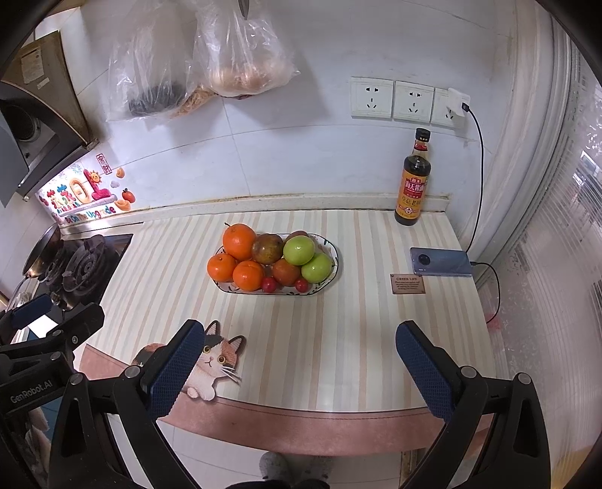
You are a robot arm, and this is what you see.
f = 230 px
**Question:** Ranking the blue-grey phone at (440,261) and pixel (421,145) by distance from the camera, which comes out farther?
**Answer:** The blue-grey phone at (440,261).

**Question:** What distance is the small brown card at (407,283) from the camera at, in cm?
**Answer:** 45.3cm.

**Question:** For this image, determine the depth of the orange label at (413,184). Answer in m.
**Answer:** 0.459m.

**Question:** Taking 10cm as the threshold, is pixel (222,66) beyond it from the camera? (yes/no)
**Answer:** Yes.

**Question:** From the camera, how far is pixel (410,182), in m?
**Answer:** 0.460m.

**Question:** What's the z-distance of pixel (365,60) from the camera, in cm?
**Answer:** 31.2cm.

